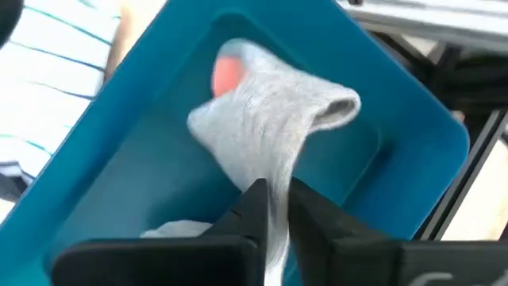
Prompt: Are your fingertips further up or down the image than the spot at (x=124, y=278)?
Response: up

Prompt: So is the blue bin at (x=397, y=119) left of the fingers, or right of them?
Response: right

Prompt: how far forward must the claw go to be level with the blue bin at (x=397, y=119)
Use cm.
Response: about 9 cm

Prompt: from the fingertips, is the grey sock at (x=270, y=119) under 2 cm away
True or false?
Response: false

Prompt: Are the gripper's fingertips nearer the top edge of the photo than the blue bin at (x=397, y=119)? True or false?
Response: false

